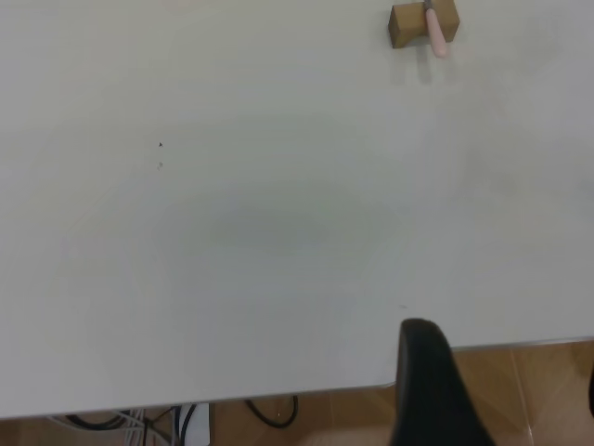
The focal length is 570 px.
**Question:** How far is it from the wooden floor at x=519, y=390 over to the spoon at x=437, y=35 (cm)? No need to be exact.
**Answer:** Looks like 99 centimetres.

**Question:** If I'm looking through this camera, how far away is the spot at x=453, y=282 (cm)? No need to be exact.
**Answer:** Looks like 48 centimetres.

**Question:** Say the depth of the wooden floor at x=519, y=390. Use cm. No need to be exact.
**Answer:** About 128 centimetres from the camera.

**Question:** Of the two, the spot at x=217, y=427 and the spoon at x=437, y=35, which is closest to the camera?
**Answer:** The spoon at x=437, y=35 is closer to the camera.

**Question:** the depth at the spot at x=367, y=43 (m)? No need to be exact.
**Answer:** About 0.57 metres from the camera.

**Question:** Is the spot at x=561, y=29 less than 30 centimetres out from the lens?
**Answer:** no

